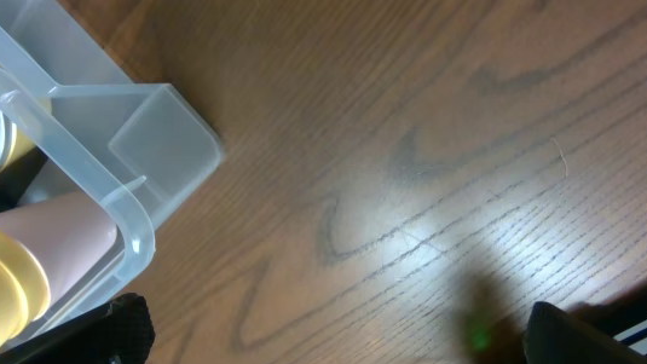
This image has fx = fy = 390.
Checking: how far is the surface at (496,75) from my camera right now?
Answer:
Roughly 24.5cm.
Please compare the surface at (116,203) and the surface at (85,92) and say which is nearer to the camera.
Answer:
It looks like the surface at (116,203) is nearer.
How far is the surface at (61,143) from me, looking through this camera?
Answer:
Somewhere near 15.8cm.
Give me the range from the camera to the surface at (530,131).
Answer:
Roughly 25.2cm from the viewpoint.
